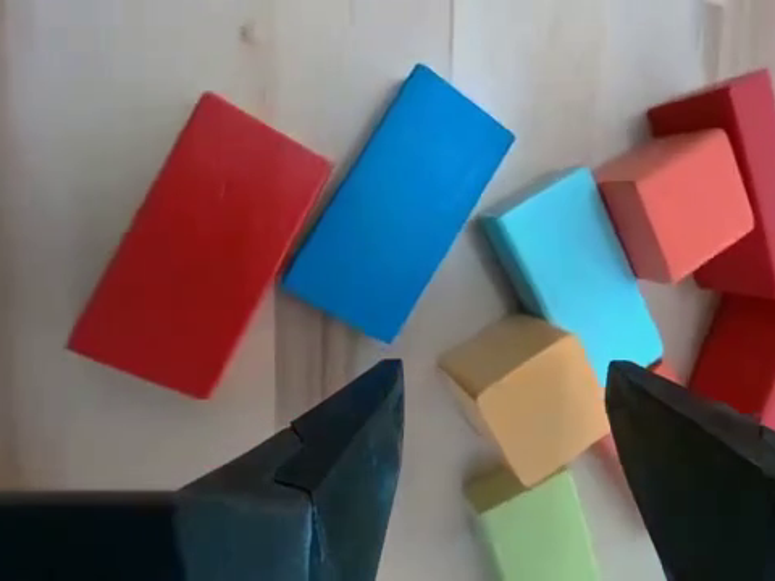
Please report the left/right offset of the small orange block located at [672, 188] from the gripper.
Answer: 4.0 cm to the right
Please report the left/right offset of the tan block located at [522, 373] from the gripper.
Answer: 0.3 cm to the right
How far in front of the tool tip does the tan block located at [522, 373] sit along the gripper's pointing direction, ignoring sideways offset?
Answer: 1.0 cm
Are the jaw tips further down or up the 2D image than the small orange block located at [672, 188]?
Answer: down
